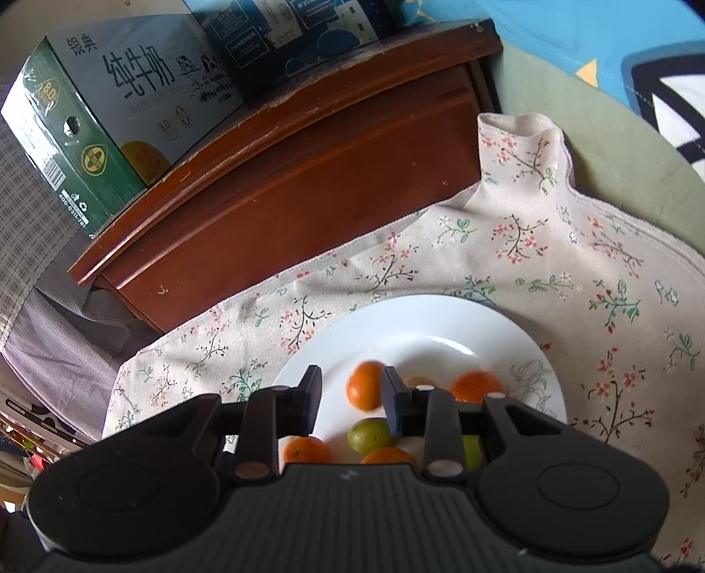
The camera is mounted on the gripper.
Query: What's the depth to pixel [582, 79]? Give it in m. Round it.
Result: 0.11 m.
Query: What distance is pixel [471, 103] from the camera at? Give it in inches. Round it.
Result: 9 in.
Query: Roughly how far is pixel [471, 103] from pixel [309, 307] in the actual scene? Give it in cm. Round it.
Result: 23 cm.
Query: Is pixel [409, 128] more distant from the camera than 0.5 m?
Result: No.
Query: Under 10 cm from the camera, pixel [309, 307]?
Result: No.
